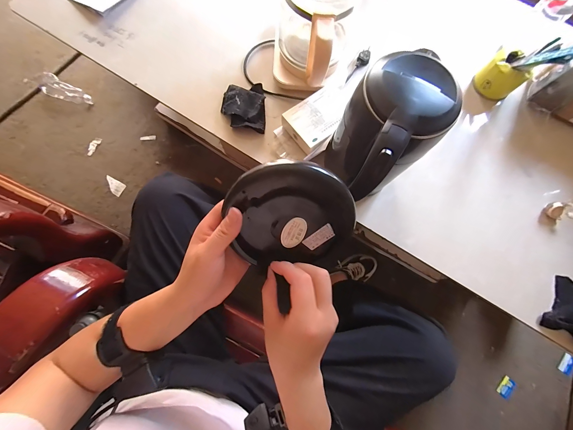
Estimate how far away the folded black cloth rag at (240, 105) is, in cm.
54.8
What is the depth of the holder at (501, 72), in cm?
57.5
